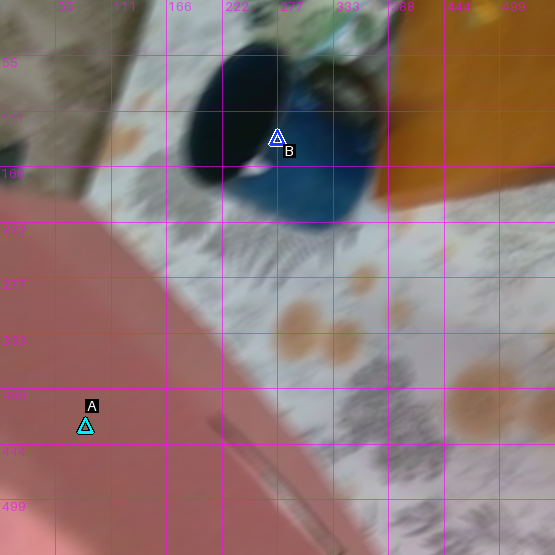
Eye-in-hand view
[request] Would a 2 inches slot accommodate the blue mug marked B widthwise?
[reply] No.
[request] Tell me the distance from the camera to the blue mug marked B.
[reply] About 16.0 inches.
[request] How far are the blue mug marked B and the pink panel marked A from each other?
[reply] About 13.1 inches.
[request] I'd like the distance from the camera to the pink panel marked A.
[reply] About 4.2 inches.
